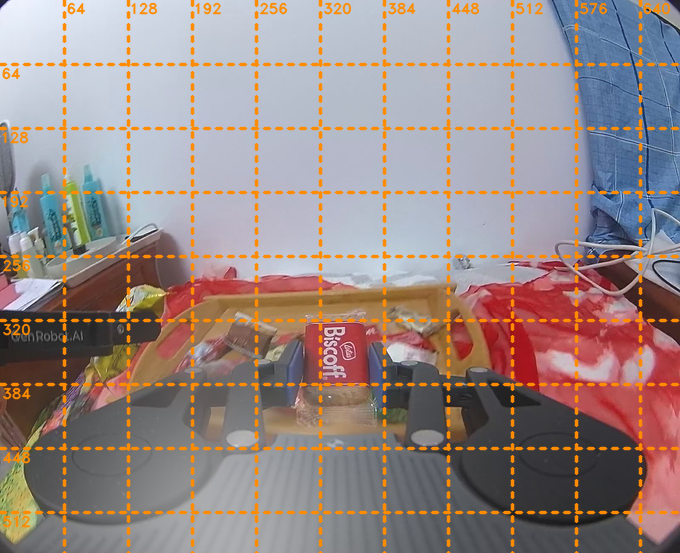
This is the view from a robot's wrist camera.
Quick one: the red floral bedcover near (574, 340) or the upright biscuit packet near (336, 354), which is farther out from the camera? The red floral bedcover.
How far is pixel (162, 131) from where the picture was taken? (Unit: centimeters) 56.9 centimetres.
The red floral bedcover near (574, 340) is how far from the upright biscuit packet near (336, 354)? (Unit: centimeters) 31.7 centimetres.
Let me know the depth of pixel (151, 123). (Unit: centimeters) 56.3 centimetres.
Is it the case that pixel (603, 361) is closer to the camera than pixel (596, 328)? Yes.
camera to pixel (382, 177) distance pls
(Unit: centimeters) 56.2 centimetres.
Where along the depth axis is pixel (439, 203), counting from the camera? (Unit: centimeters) 56.5 centimetres.
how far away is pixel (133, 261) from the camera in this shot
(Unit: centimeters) 52.5 centimetres.
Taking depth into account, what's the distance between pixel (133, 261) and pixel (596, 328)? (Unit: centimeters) 76.6 centimetres.
